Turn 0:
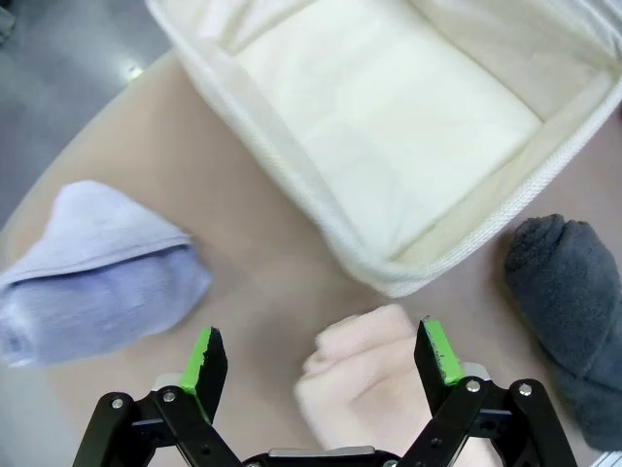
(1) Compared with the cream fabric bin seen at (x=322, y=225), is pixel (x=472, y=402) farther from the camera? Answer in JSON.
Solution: {"value": false}
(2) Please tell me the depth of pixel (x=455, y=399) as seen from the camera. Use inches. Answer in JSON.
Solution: {"value_in": 3.4}
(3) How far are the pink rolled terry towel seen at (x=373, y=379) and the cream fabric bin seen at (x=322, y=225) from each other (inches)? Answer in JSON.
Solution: {"value_in": 4.3}
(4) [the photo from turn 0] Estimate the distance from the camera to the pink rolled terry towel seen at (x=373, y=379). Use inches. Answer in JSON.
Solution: {"value_in": 7.8}
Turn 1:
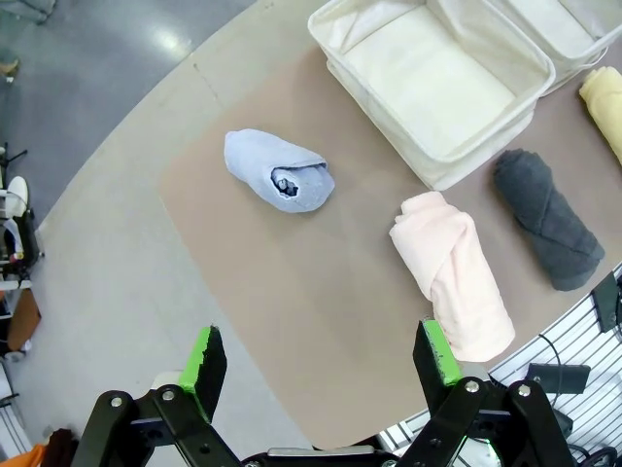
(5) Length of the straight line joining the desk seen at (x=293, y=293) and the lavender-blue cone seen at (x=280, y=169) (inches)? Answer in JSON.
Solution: {"value_in": 8.8}
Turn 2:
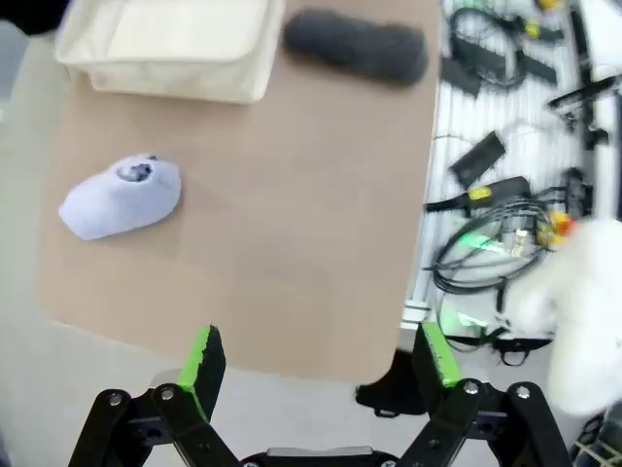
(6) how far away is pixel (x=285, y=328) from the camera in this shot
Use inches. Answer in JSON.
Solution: {"value_in": 19.6}
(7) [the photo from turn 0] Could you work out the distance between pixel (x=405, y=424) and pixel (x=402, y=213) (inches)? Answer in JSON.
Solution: {"value_in": 6.0}
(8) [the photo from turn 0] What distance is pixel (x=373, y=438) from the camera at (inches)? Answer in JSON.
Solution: {"value_in": 7.2}
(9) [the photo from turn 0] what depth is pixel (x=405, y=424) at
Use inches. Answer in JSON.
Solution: {"value_in": 7.1}
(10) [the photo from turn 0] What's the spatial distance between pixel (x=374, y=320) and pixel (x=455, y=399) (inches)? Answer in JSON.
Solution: {"value_in": 5.4}
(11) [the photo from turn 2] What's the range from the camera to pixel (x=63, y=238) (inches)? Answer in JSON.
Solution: {"value_in": 17.7}
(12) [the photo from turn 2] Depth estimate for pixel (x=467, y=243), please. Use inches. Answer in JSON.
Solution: {"value_in": 25.7}
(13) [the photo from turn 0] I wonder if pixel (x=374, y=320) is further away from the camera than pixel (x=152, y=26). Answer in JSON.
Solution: {"value": false}
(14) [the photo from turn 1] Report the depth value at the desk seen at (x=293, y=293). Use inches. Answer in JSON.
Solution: {"value_in": 21.4}
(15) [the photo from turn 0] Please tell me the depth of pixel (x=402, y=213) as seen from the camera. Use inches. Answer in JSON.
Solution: {"value_in": 10.3}
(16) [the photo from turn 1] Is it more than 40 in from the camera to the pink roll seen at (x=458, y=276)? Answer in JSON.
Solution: {"value": false}
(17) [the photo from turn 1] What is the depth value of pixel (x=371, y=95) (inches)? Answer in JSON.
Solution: {"value_in": 15.3}
